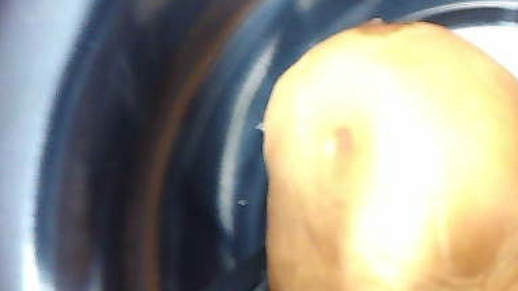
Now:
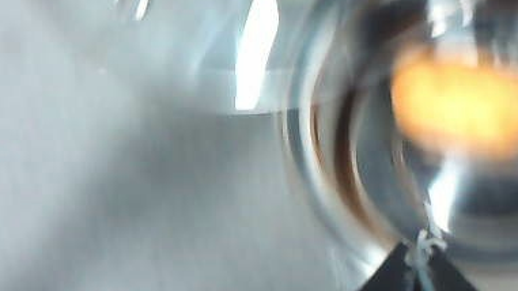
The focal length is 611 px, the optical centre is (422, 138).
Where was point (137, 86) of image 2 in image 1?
out of view
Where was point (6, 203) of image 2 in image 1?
out of view
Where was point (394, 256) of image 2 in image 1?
on the gripper
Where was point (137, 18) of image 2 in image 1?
out of view
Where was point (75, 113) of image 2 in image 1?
out of view
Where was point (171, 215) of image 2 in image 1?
out of view
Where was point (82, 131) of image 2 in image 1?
out of view
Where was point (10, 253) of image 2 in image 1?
out of view
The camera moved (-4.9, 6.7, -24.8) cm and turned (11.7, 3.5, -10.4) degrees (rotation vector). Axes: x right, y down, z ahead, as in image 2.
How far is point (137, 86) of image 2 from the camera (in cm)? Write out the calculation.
Match in image 1: out of view, so can't triangulate
Depth by eye ~ 48.2 cm
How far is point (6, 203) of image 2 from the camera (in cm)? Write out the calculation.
Match in image 1: out of view, so can't triangulate
Depth by eye ~ 46.7 cm
